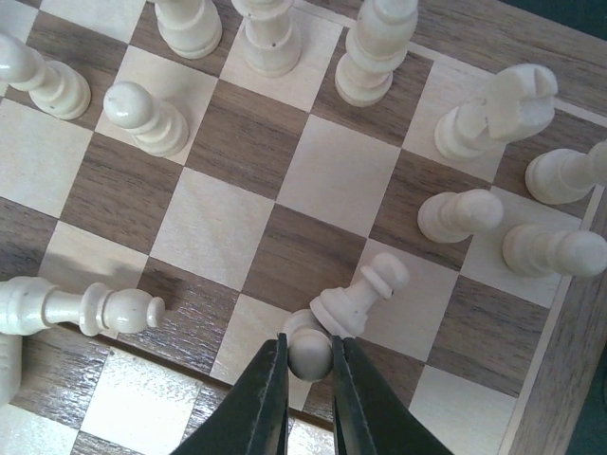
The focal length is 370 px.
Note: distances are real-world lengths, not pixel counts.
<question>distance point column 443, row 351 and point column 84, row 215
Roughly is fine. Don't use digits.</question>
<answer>Twelve centimetres.</answer>
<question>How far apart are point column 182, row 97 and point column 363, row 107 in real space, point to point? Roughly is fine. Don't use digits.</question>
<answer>Six centimetres.</answer>
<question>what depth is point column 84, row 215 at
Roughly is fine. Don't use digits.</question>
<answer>Eleven centimetres.</answer>
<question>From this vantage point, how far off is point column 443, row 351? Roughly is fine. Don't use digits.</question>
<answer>Eleven centimetres.</answer>
